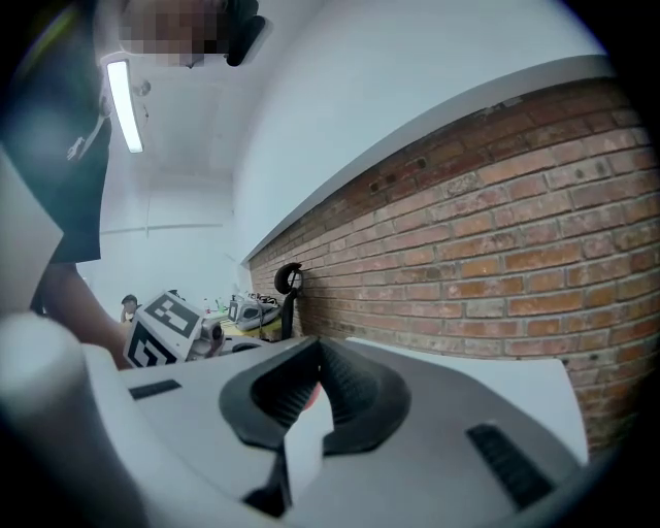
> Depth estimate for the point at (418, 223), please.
445 millimetres
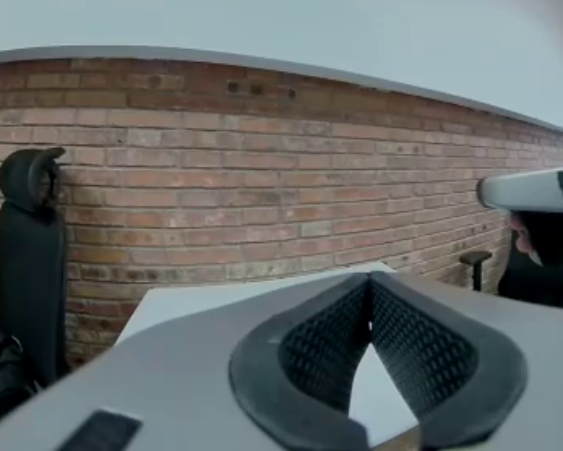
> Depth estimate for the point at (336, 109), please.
771 millimetres
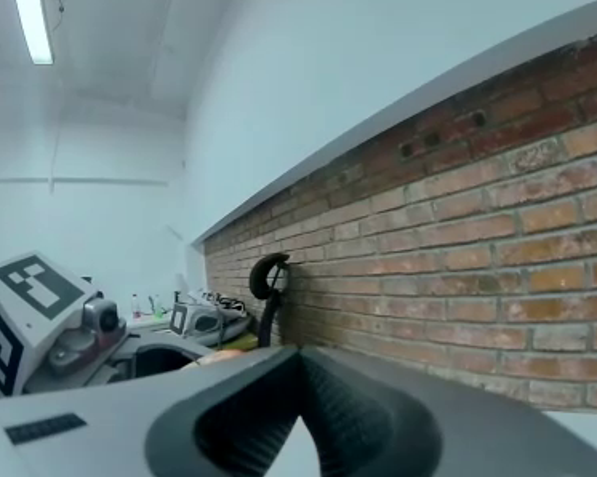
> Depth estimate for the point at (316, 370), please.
96 millimetres
